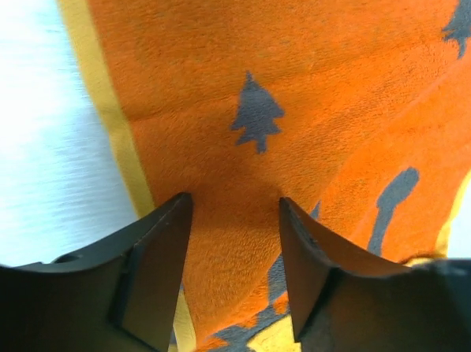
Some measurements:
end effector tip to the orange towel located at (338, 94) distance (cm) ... 7.5
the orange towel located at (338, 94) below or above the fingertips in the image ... above
